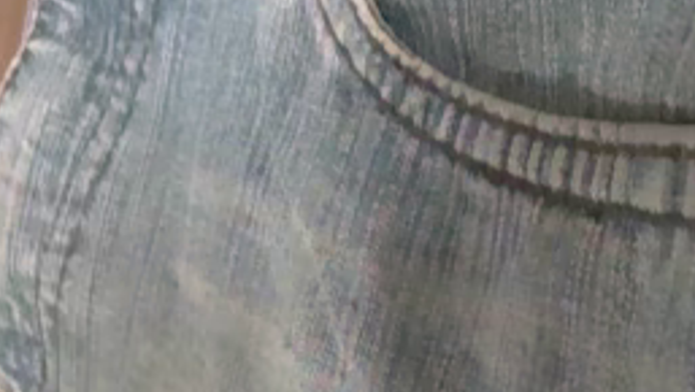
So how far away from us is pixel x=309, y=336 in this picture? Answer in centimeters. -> Around 13.8 centimeters.
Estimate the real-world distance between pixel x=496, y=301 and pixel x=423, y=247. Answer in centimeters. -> roughly 1.5 centimeters
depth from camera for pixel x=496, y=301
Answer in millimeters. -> Roughly 108 millimeters from the viewpoint.
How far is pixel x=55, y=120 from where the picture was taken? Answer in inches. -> It's 7.8 inches away.
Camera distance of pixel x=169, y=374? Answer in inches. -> It's 6.7 inches away.
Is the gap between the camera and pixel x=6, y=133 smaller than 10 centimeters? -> no
